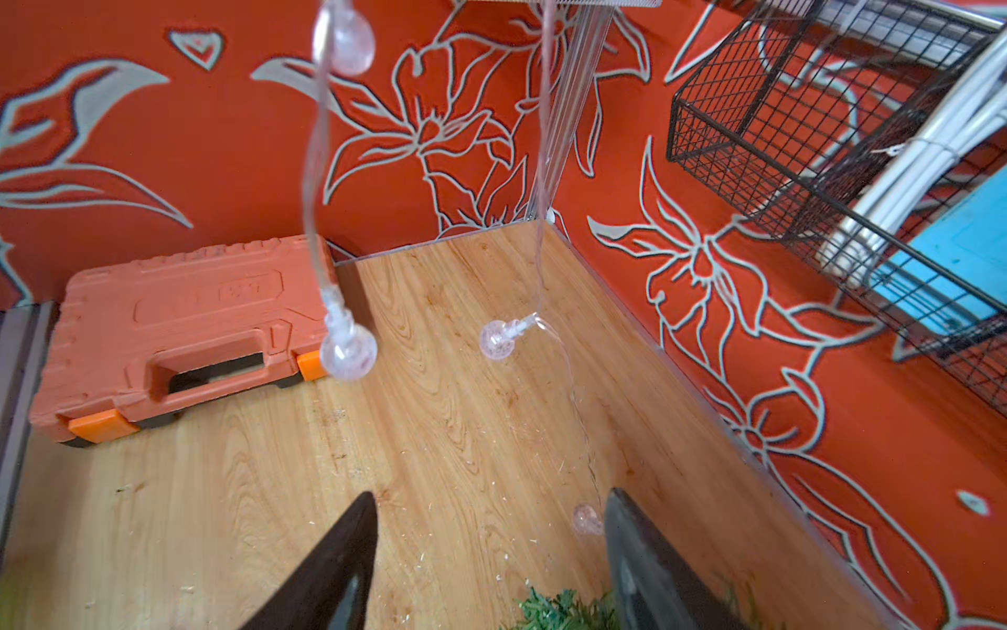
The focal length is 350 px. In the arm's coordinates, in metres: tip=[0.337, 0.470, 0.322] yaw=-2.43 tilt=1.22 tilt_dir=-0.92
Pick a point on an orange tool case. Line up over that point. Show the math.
Orange tool case: pixel (176, 331)
Where the gripper would land: (435, 612)
Gap right in the image ~ -0.302 m
Gap up in the image ~ 0.205 m
Image right, in the arm's axes = (cos(yaw), sin(yaw)) = (cos(-2.43), sin(-2.43)) = (-0.757, -0.653)
Image up, in the arm's axes = (-sin(yaw), cos(yaw)) = (0.653, -0.757)
Move = gap right * image right + gap up * image up = -0.302 * (-0.757, -0.653) + 0.205 * (0.653, -0.757) = (0.362, 0.042) m
Goal = tip + move = (0.337, 0.470) + (0.362, 0.042) = (0.699, 0.512) m
Distance to move = sqrt(0.362**2 + 0.042**2) = 0.364 m
Lined up to begin with (within 0.02 m)? 0.364 >= 0.02, so no
